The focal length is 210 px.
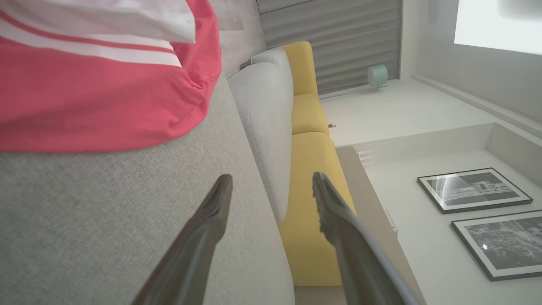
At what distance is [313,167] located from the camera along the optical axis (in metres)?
1.30

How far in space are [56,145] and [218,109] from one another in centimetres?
21.8

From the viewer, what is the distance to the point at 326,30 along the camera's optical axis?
3177 millimetres

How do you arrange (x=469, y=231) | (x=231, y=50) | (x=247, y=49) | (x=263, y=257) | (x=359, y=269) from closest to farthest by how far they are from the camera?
(x=359, y=269)
(x=263, y=257)
(x=469, y=231)
(x=231, y=50)
(x=247, y=49)

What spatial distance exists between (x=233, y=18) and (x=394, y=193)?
6.580 ft

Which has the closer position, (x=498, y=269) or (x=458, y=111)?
(x=498, y=269)

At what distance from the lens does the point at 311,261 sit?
2.853 ft

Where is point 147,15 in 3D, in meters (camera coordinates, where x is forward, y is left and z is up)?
(0.101, 0.062, 0.074)

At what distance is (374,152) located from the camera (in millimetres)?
2039

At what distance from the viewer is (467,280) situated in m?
1.04

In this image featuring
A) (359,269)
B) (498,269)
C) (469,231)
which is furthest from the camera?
(469,231)

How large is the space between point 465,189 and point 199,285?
2.11 metres

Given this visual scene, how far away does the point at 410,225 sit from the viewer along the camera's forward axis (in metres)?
1.42

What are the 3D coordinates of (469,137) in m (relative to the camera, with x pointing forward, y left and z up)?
(1.873, -1.870, 0.229)

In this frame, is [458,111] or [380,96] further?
[380,96]

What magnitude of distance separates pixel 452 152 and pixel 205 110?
2527 mm

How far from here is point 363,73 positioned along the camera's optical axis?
3461 mm

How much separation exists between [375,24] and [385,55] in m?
0.50

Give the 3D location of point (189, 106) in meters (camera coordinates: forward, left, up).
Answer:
(0.191, 0.075, 0.052)

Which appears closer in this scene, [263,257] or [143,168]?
[143,168]

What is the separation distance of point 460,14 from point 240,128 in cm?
325.7

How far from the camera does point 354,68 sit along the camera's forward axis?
343.7 centimetres

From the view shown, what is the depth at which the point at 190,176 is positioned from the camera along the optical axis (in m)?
0.21
